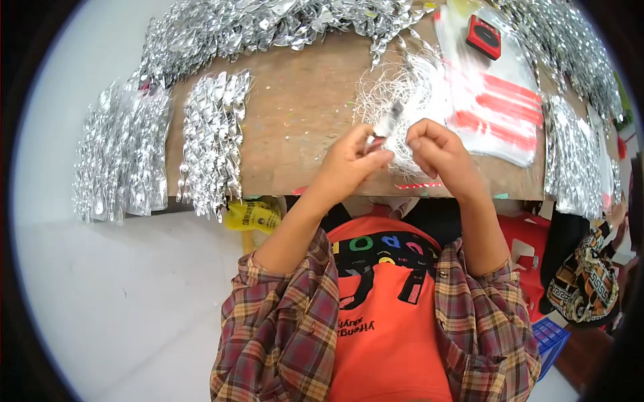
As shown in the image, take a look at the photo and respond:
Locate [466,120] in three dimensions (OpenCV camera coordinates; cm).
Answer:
(25.7, -15.8, 30.6)

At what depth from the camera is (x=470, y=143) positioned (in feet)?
1.020

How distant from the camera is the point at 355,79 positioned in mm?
350

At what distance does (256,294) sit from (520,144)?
571 millimetres

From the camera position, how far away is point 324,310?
7.56 inches

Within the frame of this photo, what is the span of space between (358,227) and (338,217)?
174mm

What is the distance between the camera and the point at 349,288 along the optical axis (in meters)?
0.255

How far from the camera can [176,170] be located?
16.46 inches

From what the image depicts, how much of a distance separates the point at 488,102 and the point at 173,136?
764mm

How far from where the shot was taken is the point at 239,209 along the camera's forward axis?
3.010 ft

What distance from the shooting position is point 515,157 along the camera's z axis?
0.296 meters

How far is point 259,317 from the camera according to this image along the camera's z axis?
20.5 centimetres

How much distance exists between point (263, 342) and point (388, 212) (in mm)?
937

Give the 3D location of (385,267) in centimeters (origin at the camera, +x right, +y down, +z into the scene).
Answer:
(7.8, 9.2, 27.9)

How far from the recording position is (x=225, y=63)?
38.6 cm

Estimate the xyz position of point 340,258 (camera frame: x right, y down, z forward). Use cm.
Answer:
(1.7, 9.1, 33.4)

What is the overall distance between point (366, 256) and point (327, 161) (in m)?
0.169

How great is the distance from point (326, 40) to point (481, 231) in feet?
1.556
